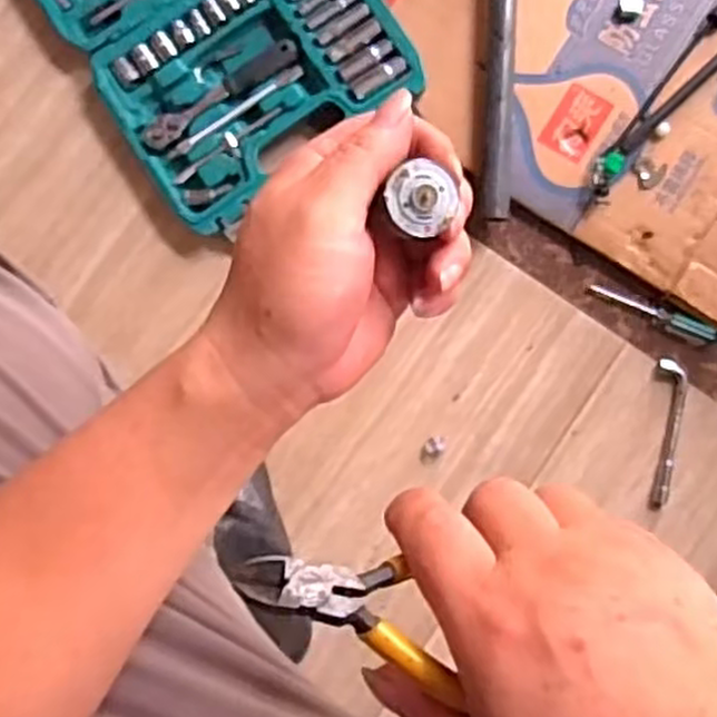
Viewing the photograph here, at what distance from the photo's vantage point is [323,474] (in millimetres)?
749

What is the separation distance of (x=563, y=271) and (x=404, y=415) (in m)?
0.189

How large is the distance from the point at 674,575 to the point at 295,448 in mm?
522

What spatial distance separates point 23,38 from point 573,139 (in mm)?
511

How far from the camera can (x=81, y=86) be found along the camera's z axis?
2.551ft

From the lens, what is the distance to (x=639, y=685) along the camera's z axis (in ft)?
0.748

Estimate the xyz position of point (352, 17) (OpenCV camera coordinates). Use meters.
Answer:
(-0.005, -0.298, 0.713)

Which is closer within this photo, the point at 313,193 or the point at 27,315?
the point at 313,193

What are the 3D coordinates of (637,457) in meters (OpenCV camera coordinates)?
(0.241, 0.084, 0.711)

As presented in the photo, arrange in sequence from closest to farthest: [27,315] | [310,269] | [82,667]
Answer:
[310,269], [82,667], [27,315]

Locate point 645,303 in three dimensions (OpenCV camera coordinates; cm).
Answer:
(25.0, -4.8, 70.7)

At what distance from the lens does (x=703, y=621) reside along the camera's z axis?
24.4cm

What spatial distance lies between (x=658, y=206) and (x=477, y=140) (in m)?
0.168

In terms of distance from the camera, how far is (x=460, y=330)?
731mm

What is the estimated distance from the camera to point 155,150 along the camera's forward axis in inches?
29.27

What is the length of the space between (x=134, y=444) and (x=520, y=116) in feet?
1.705

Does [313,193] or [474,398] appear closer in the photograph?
[313,193]

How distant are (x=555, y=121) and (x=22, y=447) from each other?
20.63 inches

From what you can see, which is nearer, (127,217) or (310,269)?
(310,269)

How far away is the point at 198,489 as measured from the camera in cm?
32.6

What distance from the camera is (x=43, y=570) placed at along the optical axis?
0.307 meters

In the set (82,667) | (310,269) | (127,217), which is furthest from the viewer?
(127,217)

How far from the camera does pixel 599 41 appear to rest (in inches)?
28.03
